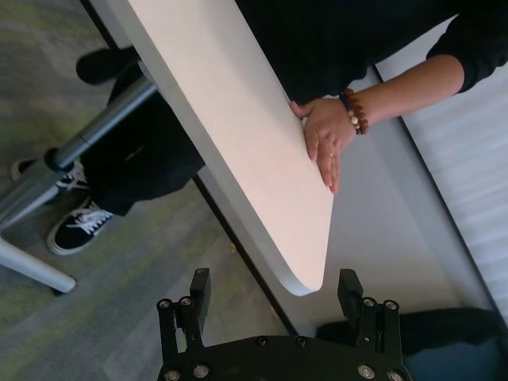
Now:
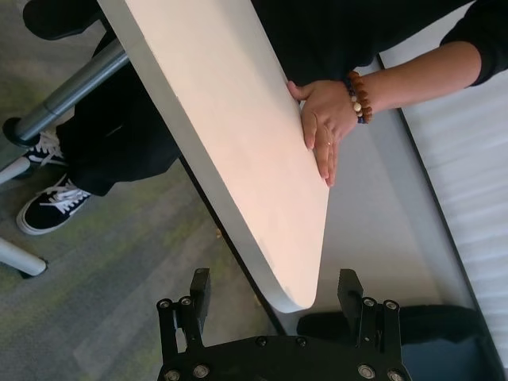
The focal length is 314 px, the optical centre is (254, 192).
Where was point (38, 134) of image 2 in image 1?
[73, 161]
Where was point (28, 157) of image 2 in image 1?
[56, 183]
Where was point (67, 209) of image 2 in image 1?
[92, 230]
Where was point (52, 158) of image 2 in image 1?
[77, 183]
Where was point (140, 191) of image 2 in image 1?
[157, 210]
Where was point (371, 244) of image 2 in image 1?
[382, 250]
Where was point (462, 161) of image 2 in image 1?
[465, 164]
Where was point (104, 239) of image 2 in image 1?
[125, 257]
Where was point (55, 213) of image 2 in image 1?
[80, 234]
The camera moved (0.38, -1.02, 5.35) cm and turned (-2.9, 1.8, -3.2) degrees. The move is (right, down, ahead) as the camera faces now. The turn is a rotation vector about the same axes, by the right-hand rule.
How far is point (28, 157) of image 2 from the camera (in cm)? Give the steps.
Same point in image 1: (56, 183)
Lens distortion: small
Without the rotation = (56, 183) rotated by (2.9, -1.8, 3.2) degrees = (42, 155)
Shift in x = 42 - 28 = 14 px
Pixels from centre = 42 - 254 = -212 px
Depth = (focal length * move right - pixels from centre * move ahead) / shift = (314 * 0.38 - (-212) * 5.35) / 14 = (119.32 - (-1134.2)) / 14 = 1253.52 / 14 = 89.5 cm
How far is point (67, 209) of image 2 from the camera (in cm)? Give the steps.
Same point in image 1: (92, 230)
Lens distortion: small
Without the rotation = (92, 230) rotated by (2.9, -1.8, 3.2) degrees = (79, 205)
Shift in x = 79 - 67 = 12 px
Pixels from centre = 79 - 254 = -175 px
Depth = (focal length * move right - pixels from centre * move ahead) / shift = (314 * 0.38 - (-175) * 5.35) / 12 = (119.32 - (-936.25)) / 12 = 1055.57 / 12 = 88.0 cm
